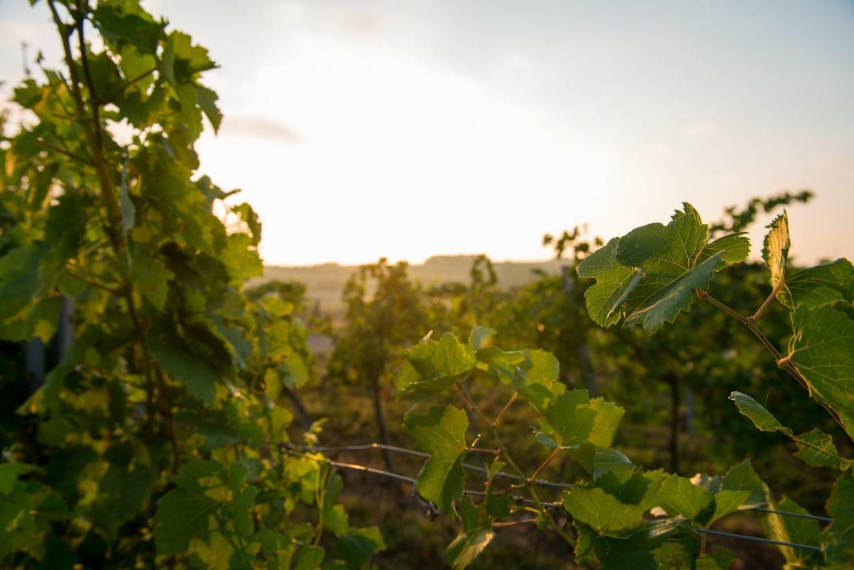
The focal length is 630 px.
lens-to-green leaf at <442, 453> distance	724 mm
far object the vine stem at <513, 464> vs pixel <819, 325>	The vine stem at <513, 464>
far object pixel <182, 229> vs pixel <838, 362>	Pixel <182, 229>
